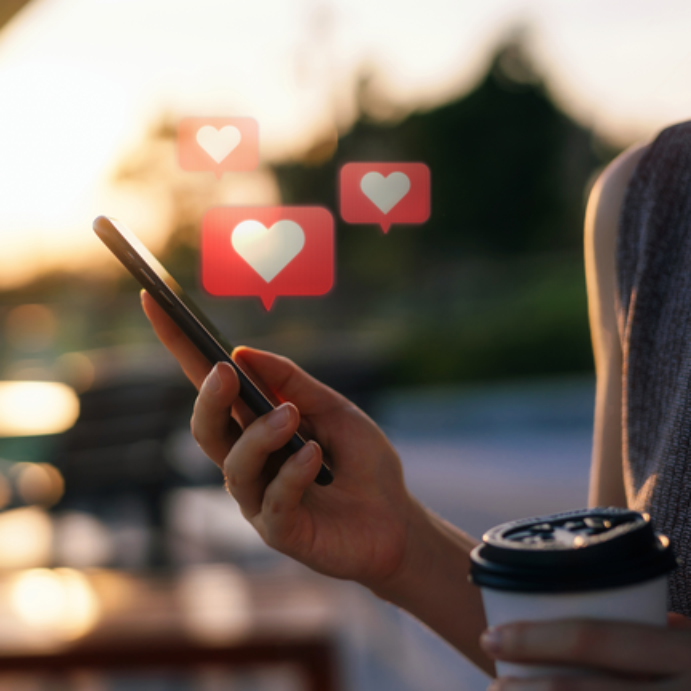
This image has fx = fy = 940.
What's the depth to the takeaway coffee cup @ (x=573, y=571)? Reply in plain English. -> The distance between the lens and the takeaway coffee cup @ (x=573, y=571) is 16.1 in.
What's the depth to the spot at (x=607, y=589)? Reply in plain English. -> The distance between the lens and the spot at (x=607, y=589) is 16.3 in.
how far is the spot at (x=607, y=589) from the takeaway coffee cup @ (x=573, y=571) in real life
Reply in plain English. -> The takeaway coffee cup @ (x=573, y=571) and the spot at (x=607, y=589) are 0.7 in apart.
